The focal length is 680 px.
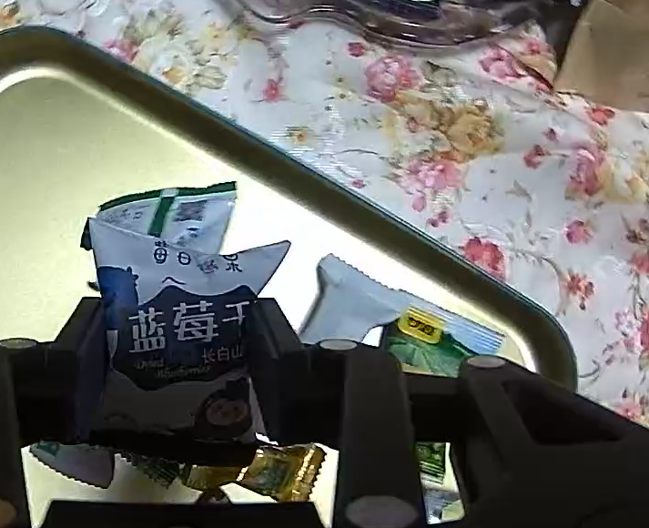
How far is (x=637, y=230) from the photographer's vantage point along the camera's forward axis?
307 mm

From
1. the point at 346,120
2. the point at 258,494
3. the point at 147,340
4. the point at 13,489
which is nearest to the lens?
the point at 13,489

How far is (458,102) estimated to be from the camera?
0.29 m

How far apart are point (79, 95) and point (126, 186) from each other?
49 mm

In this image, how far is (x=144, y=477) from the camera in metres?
0.27

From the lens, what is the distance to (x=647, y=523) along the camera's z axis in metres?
0.06

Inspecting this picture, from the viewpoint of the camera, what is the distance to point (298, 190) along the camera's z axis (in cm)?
29.0

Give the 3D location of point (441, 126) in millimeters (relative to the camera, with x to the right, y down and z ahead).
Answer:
(53, -59, 298)

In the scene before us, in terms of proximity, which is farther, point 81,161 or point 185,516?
point 81,161

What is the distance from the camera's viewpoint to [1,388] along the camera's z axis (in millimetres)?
83

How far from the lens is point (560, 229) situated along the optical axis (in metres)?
0.31

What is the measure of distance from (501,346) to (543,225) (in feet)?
0.20

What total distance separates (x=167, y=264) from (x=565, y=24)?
251 mm

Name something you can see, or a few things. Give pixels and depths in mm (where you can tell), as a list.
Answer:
- green packet (437, 341): 287 mm
- gold-wrapped candy (282, 469): 268 mm
- white wrapper (346, 300): 275 mm
- blue-and-white packet (177, 319): 144 mm
- green-and-white sachet (173, 214)
- floral-clothed table (451, 146): 302 mm

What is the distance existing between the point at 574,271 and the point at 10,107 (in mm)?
275

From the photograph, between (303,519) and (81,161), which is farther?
(81,161)

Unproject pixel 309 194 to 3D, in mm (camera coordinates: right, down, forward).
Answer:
(-6, -29, 288)

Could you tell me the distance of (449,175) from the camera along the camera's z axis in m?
0.31
